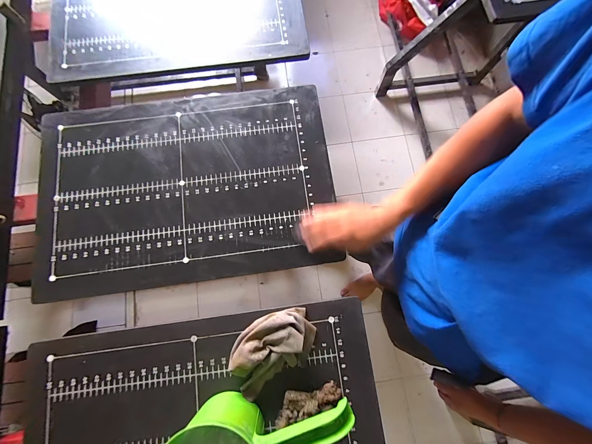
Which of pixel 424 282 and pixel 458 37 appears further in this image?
pixel 458 37

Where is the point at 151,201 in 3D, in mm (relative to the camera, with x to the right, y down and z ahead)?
(-295, -42, 538)

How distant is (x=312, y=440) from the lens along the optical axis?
13.14 inches

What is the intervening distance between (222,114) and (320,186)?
27.1 centimetres

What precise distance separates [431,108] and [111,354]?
189.6 centimetres

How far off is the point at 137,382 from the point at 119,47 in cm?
72.7

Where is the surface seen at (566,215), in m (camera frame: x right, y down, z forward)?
(0.223, -0.005, 0.218)

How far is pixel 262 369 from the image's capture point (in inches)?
17.64

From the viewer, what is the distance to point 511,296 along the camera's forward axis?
0.29 metres

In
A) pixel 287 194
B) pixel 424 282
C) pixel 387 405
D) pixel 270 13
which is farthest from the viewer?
pixel 387 405

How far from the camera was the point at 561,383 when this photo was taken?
0.835 ft

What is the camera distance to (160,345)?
47.5 centimetres

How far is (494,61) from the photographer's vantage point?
58.46 inches

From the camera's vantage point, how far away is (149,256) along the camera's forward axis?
513 mm

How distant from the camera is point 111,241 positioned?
519 mm

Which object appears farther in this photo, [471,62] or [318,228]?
[471,62]

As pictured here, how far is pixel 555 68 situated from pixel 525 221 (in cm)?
15.6

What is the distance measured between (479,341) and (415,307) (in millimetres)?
145

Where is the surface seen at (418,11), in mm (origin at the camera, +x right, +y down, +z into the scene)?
(738, -1273, 1600)

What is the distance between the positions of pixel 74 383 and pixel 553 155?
728mm

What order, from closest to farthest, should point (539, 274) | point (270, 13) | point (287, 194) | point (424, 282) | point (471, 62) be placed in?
point (539, 274)
point (424, 282)
point (287, 194)
point (270, 13)
point (471, 62)

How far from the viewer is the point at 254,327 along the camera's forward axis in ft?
1.48

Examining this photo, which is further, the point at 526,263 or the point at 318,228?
the point at 318,228
